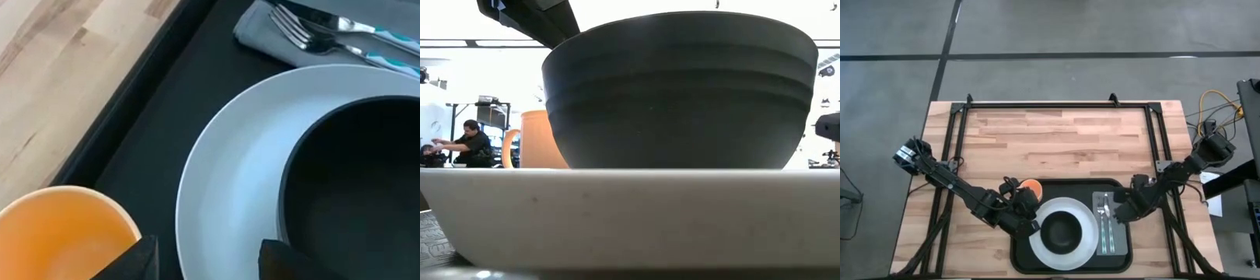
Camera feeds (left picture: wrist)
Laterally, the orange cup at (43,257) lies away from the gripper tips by 10.2 centimetres left.
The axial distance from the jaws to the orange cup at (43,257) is 11.3 centimetres.
